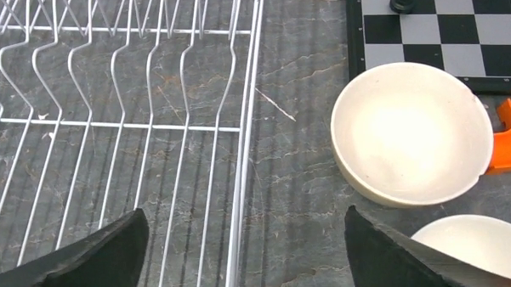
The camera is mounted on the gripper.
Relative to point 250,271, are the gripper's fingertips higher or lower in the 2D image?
Higher.

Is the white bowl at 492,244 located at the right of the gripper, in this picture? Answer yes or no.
Yes.

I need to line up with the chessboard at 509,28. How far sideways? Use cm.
Right by 24.8 cm.

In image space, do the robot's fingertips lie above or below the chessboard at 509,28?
Below.

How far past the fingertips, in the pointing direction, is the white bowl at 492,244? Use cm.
4.2 cm.

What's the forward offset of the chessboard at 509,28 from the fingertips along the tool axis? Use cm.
24.5 cm.

